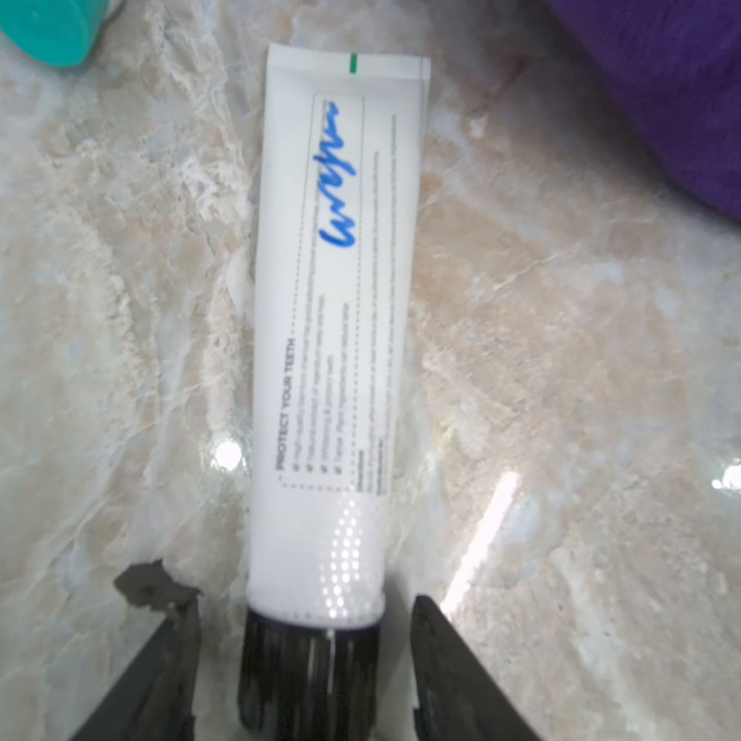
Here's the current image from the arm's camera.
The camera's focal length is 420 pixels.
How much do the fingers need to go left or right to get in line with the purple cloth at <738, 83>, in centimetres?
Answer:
9.4 cm right.
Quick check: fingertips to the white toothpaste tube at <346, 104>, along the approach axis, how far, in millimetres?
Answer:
I'd say 72 mm.
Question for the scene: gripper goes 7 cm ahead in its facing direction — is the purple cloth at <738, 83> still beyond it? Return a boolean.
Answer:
false
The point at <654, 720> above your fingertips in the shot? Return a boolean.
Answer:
False.
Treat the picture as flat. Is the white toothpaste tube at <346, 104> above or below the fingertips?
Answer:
In the picture, the white toothpaste tube at <346, 104> is above the fingertips.
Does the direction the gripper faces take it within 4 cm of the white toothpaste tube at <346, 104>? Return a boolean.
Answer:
false
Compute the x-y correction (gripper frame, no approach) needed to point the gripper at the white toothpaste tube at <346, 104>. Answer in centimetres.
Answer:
Move 1.0 cm right and 9.8 cm up.
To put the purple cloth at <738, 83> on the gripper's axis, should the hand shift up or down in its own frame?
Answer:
Shift up.
